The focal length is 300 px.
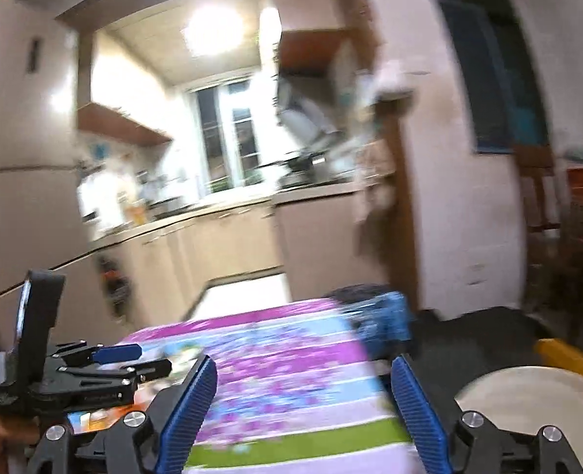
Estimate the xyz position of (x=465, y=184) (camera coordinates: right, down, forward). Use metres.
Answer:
(0.754, -0.258, 1.152)

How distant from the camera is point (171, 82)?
3.004 metres

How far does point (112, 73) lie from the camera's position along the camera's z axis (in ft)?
5.423

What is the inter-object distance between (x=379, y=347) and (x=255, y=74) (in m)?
3.238

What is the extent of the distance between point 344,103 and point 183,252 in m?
1.686

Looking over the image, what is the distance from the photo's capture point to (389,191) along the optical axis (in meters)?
1.196

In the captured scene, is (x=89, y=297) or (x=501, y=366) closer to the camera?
(x=501, y=366)

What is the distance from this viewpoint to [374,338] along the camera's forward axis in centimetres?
102.6

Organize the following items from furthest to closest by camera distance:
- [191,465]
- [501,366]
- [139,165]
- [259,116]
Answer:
[259,116] → [139,165] → [501,366] → [191,465]

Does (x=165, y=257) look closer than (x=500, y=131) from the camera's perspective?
No

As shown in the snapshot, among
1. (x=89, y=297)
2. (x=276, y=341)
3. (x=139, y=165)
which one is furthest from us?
(x=139, y=165)

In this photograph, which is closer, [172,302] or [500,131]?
[500,131]

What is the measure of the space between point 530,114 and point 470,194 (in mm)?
857

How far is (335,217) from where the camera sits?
1431mm

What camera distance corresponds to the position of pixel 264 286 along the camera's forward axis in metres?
2.656

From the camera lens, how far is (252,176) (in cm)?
338.6

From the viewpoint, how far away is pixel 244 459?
262 millimetres

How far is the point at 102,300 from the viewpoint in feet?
3.360

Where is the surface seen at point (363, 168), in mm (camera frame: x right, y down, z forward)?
(303, -299, 1241)

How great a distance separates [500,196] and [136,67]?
2.847m

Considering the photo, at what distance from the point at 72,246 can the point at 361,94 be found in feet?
4.319

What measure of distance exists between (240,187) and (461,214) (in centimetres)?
263.6

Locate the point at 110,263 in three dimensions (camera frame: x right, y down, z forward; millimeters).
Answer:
(-966, 106, 1394)
